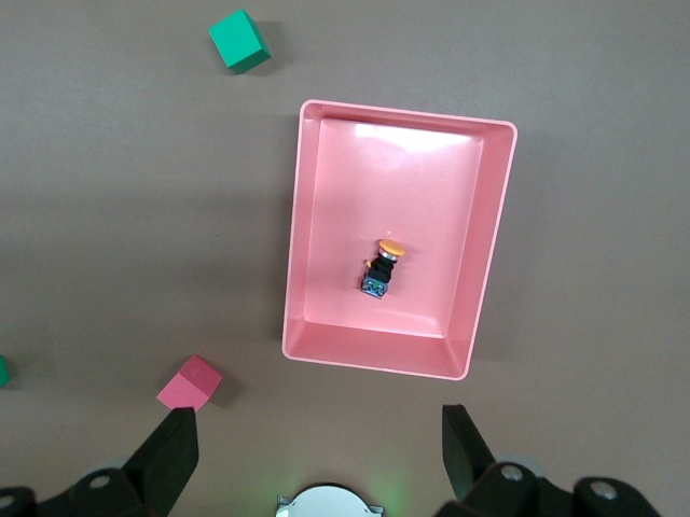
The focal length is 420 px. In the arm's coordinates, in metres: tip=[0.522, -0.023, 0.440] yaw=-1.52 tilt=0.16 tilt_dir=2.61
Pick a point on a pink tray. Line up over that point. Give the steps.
Pink tray: at (413, 178)
Going straight down, the gripper lands at: (364, 224)
Error right in the image ≈ 0.066 m
Error up in the image ≈ 0.064 m
Image right, in the arm's axes = (cos(yaw), sin(yaw)) = (cos(-1.52), sin(-1.52)) = (0.051, -0.999)
Image up, in the arm's axes = (-sin(yaw), cos(yaw)) = (0.999, 0.051)
Move = error right × image right + error up × image up = 0.066 × (0.051, -0.999) + 0.064 × (0.999, 0.051) = (0.067, -0.063) m
Target = tip + move = (0.522, -0.023) + (0.067, -0.063) = (0.589, -0.086) m
Length of the move = √(0.067² + (-0.063)²) = 0.092 m
Lined up already (within 0.02 m)? 0.092 ≥ 0.02, so no
